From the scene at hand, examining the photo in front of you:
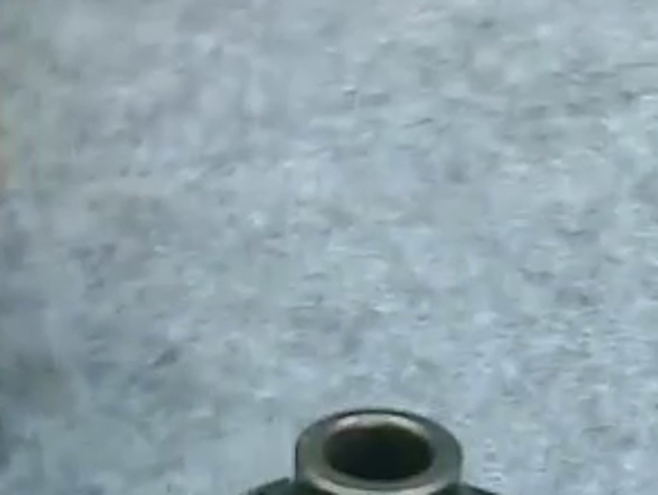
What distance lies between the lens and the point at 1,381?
220 millimetres

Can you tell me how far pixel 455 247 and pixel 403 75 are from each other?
0.133 feet

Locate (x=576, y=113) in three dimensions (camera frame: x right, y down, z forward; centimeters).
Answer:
(5.3, -2.9, 21.6)

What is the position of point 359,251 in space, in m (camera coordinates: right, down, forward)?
(0.006, 0.001, 0.216)

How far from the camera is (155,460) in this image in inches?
8.28

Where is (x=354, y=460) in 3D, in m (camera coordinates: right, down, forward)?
(0.003, 0.025, 0.119)

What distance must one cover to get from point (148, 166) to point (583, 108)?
0.094 meters

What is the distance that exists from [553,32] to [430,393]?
0.084m

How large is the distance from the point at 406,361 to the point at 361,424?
9.0cm

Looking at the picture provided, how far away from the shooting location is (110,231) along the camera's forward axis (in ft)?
0.739

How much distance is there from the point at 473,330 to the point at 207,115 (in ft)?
0.246

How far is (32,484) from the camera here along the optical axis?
0.700ft

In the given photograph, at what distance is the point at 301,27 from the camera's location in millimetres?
232

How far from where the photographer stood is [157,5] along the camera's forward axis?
0.784 ft

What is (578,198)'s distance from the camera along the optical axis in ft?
0.692

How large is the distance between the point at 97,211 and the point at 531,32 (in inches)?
3.98

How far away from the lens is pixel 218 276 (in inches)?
8.61

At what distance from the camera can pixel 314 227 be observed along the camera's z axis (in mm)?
219
